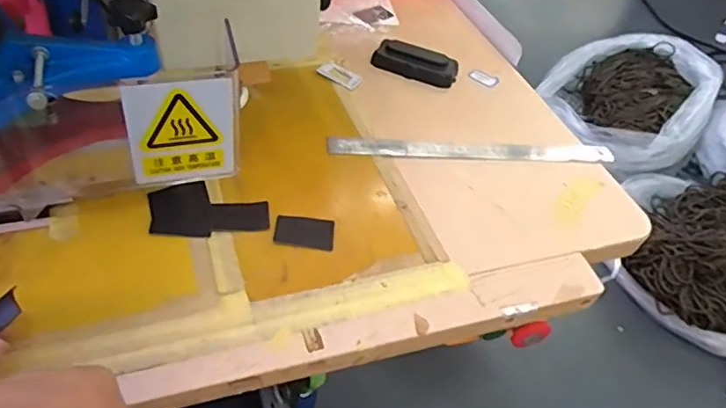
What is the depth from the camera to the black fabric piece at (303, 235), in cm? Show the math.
Opposite edges: (274, 228), (334, 236)
Actual size across the line of sight: about 5.6 cm
Size in pixels = sqrt((334 - 274)^2 + (236 - 228)^2) = 61 px
Focal length: about 570 px
Depth = focal length * actual size / size in pixels = 570 * 5.6 / 61 = 52.3 cm
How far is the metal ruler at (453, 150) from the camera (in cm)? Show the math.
Opposite edges: (326, 146), (612, 154)
Actual size across the line of sight: about 31.9 cm
Size in pixels = sqrt((612 - 326)^2 + (154 - 146)^2) = 286 px
Depth = focal length * actual size / size in pixels = 570 * 31.9 / 286 = 63.6 cm
